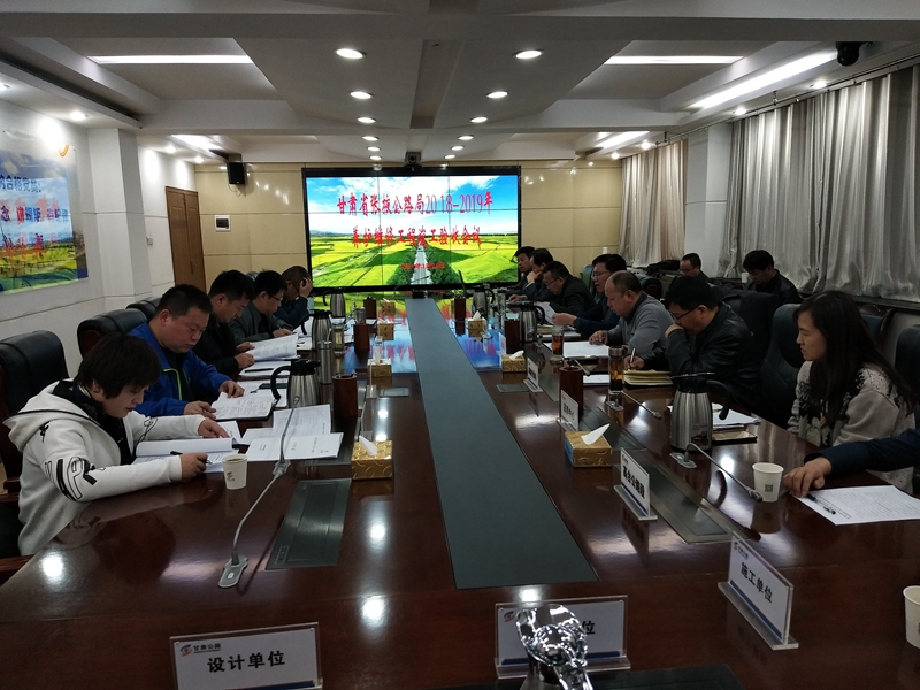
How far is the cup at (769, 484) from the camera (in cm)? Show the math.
Opposite edges: (767, 462), (767, 502)
Real size ~ 10.2 cm
Apparent size = 502 - 462 = 40 px
Focal length ~ 690 px
Distance from the camera = focal length * real size / apparent size = 690 * 10.2 / 40 = 175.9 cm
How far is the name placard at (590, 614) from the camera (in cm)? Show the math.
Opposite edges: (495, 641), (626, 632)
Real size ~ 20.7 cm
Apparent size = sqrt((626 - 495)**2 + (641 - 632)**2) = 131 px
Distance from the camera = focal length * real size / apparent size = 690 * 20.7 / 131 = 109.0 cm
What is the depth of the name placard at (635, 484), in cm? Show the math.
Opposite edges: (626, 451), (639, 519)
Real size ~ 17.4 cm
Apparent size = sqrt((639 - 626)**2 + (519 - 451)**2) = 69 px
Distance from the camera = focal length * real size / apparent size = 690 * 17.4 / 69 = 174.0 cm
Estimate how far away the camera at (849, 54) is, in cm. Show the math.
Opposite edges: (836, 44), (863, 44)
Real size ~ 16.5 cm
Apparent size = 863 - 836 = 27 px
Distance from the camera = focal length * real size / apparent size = 690 * 16.5 / 27 = 421.7 cm
